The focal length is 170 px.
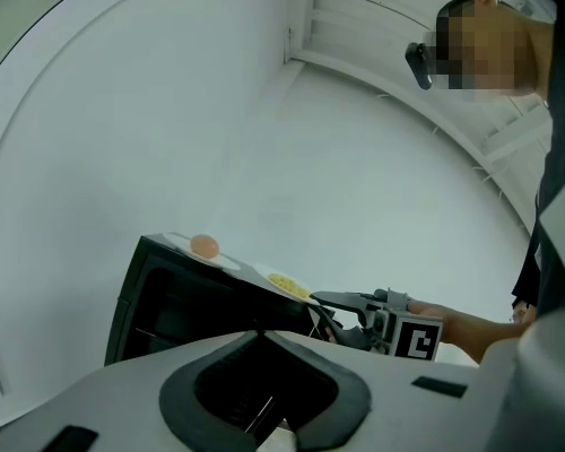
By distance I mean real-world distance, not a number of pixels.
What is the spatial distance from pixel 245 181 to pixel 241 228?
30.2cm

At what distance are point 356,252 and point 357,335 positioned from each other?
2.937 feet

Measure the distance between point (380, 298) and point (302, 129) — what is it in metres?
1.213

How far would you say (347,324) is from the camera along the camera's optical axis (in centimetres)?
93.0

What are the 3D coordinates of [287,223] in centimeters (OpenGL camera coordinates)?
(3.0, 1.7, -101.1)

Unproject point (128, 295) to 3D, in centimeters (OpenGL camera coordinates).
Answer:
(-23.6, -10.2, -18.5)

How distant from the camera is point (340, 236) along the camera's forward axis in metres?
1.035

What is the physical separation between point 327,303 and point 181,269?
237 mm

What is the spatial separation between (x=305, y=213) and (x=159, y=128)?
33.15 inches

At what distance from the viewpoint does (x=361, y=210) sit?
3.540ft

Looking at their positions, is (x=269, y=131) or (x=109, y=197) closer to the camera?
(x=109, y=197)

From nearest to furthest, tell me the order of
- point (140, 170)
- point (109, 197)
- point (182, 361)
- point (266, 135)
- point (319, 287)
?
point (182, 361) < point (109, 197) < point (140, 170) < point (319, 287) < point (266, 135)

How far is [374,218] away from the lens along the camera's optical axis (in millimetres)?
1078

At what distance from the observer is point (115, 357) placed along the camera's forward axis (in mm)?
157

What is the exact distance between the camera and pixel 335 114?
120.9 cm

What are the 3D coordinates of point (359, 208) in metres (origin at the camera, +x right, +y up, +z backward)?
(0.499, 0.118, -1.081)

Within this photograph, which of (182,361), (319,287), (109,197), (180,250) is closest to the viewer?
(182,361)

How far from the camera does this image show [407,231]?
1090mm

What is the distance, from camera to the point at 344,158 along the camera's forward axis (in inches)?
44.78

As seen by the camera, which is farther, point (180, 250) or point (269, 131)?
point (269, 131)

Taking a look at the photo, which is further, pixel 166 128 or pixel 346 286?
pixel 346 286

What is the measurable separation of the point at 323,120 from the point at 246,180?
2.427ft

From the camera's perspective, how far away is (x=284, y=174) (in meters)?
1.075
